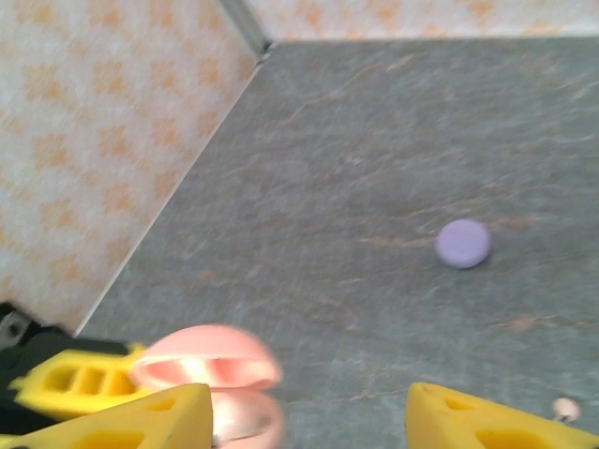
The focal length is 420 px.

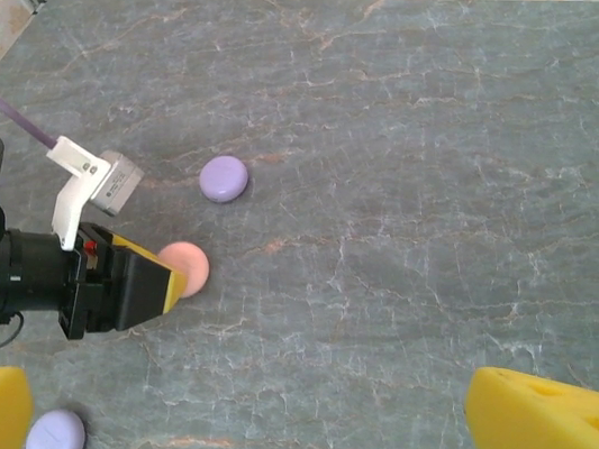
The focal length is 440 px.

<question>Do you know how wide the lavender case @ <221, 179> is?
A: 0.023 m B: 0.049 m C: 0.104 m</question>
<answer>B</answer>
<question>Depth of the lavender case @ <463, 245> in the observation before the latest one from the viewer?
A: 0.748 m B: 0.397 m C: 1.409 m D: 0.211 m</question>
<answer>B</answer>
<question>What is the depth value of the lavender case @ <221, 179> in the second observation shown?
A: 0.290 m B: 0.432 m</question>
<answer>B</answer>
